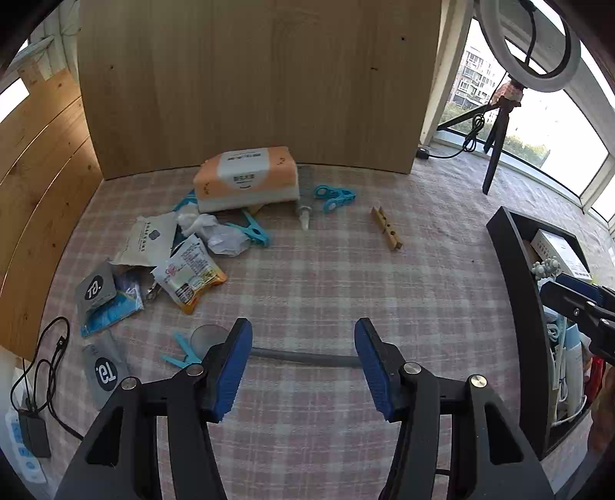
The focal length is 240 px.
In this photo, of pixel column 285, row 95 and pixel column 240, row 409, the more distant one is pixel column 285, row 95.
Pixel column 373, row 290 is at a depth of 229 mm.
In this photo, of pixel column 227, row 147 and pixel column 346, row 310, the more distant one is pixel column 227, row 147.
Judging by eye, pixel column 496, row 234 is 260 mm from the camera.
From where the picture was taken, pixel column 190, row 105 is about 245 mm away.
From pixel column 346, row 310 to pixel column 373, row 290 it is 35 mm.
